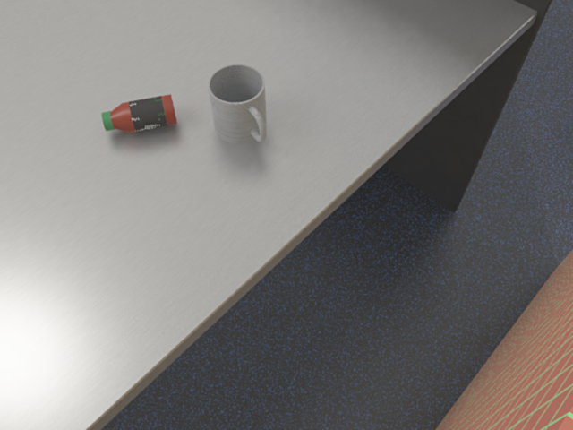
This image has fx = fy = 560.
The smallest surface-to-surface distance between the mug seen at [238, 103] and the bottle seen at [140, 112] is 5.7 centimetres.
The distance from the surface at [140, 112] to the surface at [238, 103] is 16.5 centimetres.
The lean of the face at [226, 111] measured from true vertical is 0 degrees.
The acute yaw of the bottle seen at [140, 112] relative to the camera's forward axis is 76 degrees.
